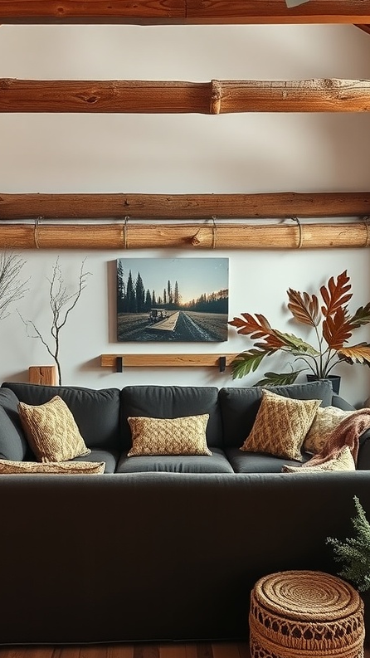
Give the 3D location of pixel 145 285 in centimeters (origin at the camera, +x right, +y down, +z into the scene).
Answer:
(-33, -37, 627)

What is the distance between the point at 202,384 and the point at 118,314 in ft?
3.07

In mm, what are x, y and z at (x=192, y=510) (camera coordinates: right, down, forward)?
(29, 768, 3152)

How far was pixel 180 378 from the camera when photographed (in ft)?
20.9

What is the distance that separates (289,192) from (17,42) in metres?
2.61

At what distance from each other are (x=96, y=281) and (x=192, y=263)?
2.71ft

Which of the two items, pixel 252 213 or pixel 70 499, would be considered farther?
pixel 252 213

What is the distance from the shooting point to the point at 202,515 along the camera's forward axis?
3.16 m

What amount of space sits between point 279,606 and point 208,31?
492 cm

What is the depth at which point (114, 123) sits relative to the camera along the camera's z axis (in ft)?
20.5

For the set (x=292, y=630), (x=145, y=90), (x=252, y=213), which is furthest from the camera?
(x=252, y=213)

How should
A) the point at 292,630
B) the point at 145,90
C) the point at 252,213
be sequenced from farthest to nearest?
the point at 252,213 → the point at 145,90 → the point at 292,630

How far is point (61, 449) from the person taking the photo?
486 cm

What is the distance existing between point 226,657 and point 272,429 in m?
2.08

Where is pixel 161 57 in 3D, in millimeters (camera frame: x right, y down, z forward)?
(-200, -2301, 6242)

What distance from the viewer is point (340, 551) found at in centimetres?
303

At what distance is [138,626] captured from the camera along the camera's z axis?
3.20 m

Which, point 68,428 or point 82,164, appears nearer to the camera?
point 68,428

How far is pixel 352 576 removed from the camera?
301 cm

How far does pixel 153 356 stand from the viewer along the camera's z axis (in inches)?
248

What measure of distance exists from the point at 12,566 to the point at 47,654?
41 centimetres

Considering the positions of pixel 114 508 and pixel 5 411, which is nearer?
pixel 114 508

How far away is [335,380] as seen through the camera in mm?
5983
